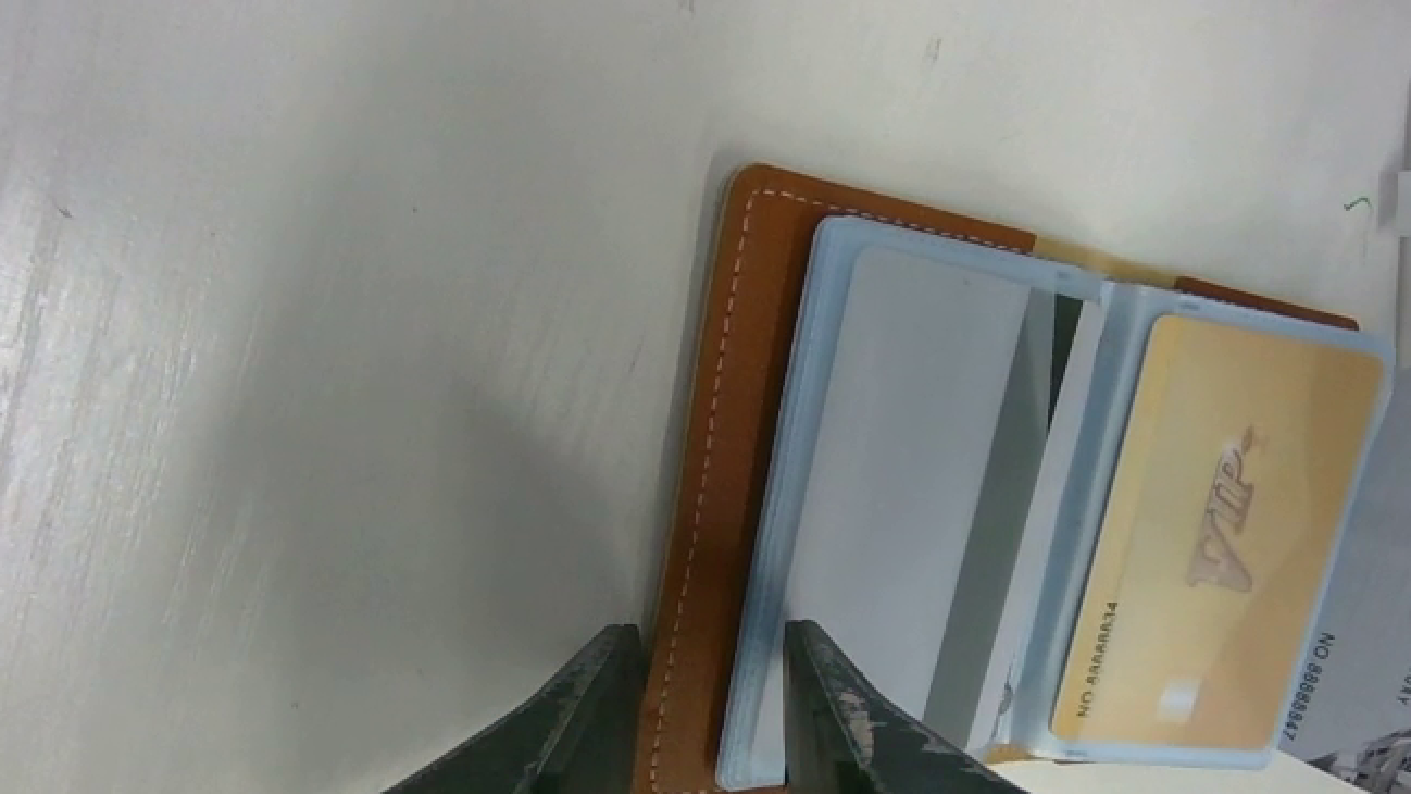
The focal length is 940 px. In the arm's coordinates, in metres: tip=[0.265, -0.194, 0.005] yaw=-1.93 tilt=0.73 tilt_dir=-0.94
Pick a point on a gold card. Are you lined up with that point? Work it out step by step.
Gold card: pixel (1253, 407)
Going straight down, the gripper lands at: (702, 642)
Error right in the picture: about 0.110 m
Error up in the picture: about 0.031 m
Picture right, in the arm's axes = (cos(yaw), sin(yaw)) = (cos(-1.93), sin(-1.93)) = (-0.352, -0.936)
Picture up, in the arm's axes = (-sin(yaw), cos(yaw)) = (0.936, -0.352)
Move = error right * picture right + error up * picture up = 0.110 * (-0.352, -0.936) + 0.031 * (0.936, -0.352) = (-0.010, -0.114) m
Target = tip + move = (0.265, -0.194) + (-0.010, -0.114) = (0.255, -0.308) m
Length of the move = sqrt((-0.010)^2 + (-0.114)^2) = 0.114 m
Lined up (within 0.02 m)? 0.114 >= 0.02, so no
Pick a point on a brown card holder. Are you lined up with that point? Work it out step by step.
Brown card holder: pixel (779, 201)
Going straight down, the gripper lands at: (702, 642)
Error right in the picture: about 0.011 m
Error up in the picture: about 0.066 m
Picture right, in the arm's axes = (cos(yaw), sin(yaw)) = (cos(-1.93), sin(-1.93)) = (-0.352, -0.936)
Picture up, in the arm's axes = (-sin(yaw), cos(yaw)) = (0.936, -0.352)
Move = error right * picture right + error up * picture up = 0.011 * (-0.352, -0.936) + 0.066 * (0.936, -0.352) = (0.058, -0.034) m
Target = tip + move = (0.265, -0.194) + (0.058, -0.034) = (0.323, -0.228) m
Length of the move = sqrt(0.058^2 + (-0.034)^2) = 0.067 m
Lined up (within 0.02 m)? 0.067 >= 0.02, so no
